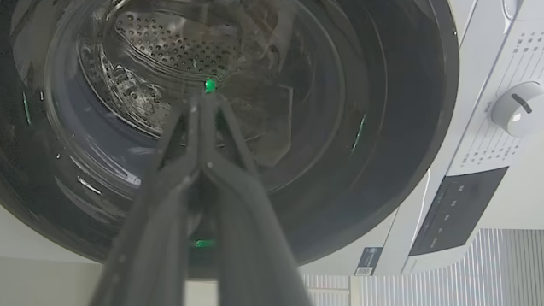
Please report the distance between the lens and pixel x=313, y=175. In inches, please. 19.4 inches.
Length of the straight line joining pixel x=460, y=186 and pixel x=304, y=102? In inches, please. 10.2 inches.
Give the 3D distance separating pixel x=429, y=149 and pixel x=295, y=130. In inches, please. 5.3 inches.
